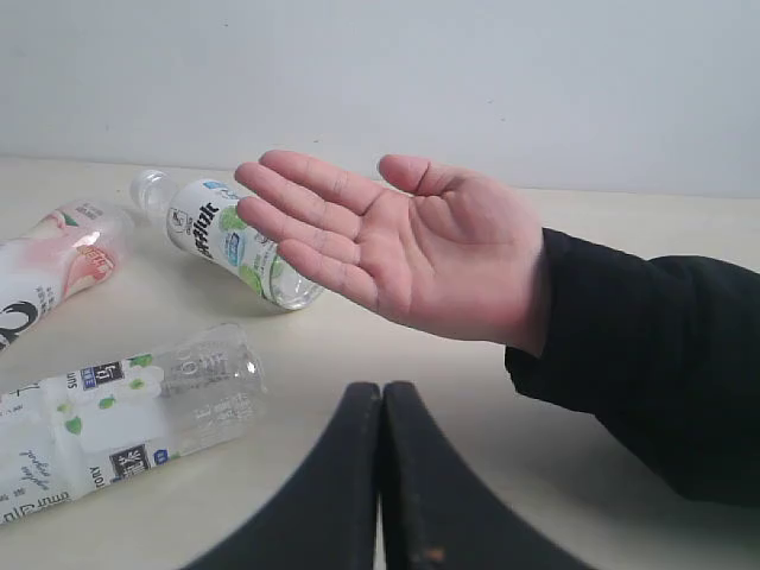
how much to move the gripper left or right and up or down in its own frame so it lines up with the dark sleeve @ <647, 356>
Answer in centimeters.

Right by 11.0 centimeters, down by 4.7 centimeters

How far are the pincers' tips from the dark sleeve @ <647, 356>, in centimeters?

Approximately 16.2 centimeters

